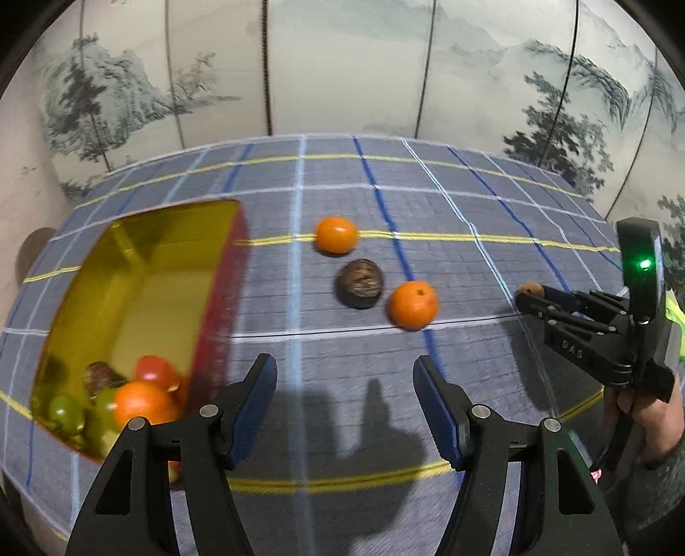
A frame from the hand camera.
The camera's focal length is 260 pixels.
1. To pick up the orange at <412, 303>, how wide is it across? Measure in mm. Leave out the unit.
40
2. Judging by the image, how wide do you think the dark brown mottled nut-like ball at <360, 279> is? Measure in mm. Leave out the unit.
38
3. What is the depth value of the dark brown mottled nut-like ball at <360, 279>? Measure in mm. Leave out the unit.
199
